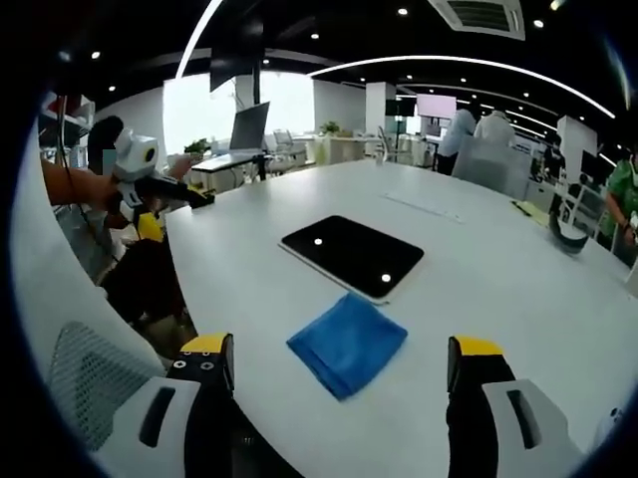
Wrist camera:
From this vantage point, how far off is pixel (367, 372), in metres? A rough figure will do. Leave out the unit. 0.18
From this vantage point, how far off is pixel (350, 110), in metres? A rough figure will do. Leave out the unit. 5.96
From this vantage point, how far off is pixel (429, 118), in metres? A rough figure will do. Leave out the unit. 2.77
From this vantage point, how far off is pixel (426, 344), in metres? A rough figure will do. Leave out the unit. 0.21
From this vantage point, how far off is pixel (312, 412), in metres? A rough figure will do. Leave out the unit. 0.15
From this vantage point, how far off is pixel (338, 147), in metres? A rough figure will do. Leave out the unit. 4.26
